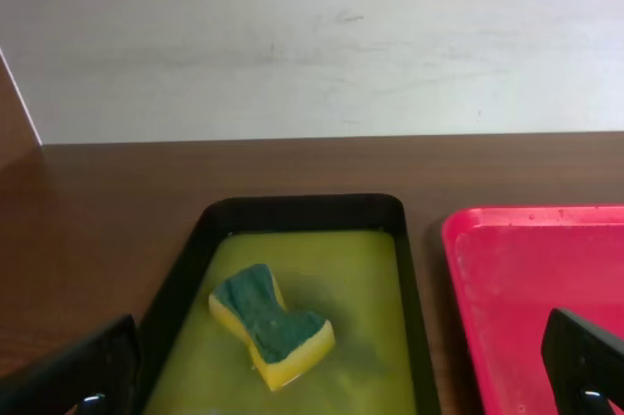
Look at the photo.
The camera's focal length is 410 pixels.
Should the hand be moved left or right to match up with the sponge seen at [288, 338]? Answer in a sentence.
To center on the sponge seen at [288, 338], the arm must translate left.
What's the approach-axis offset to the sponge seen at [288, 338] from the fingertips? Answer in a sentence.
The along-axis distance from the fingertips to the sponge seen at [288, 338] works out to 12.3 cm.
